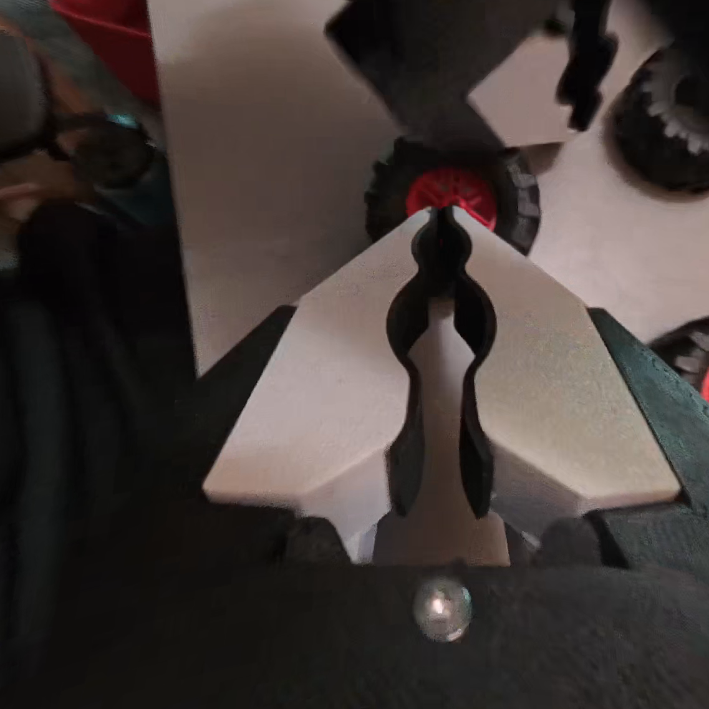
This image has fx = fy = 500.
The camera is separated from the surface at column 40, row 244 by 0.27 meters.
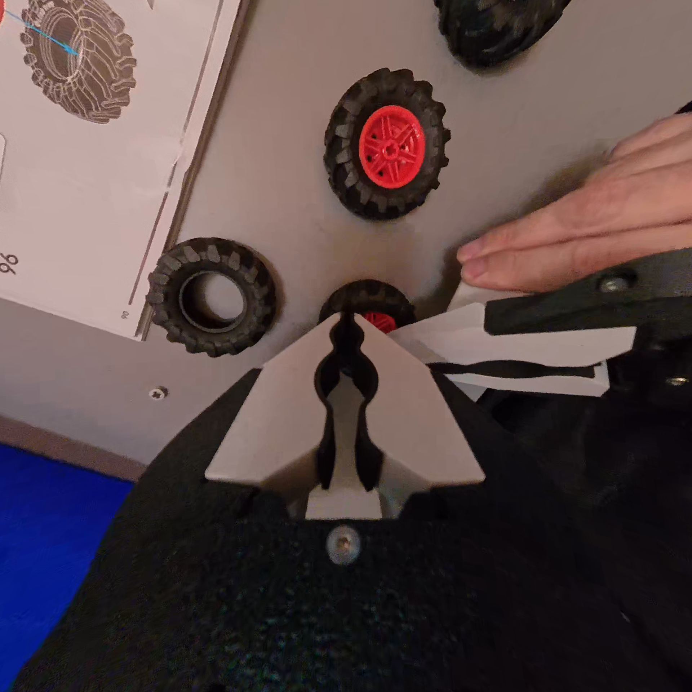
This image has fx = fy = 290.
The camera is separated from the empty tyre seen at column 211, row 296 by 0.15 meters.
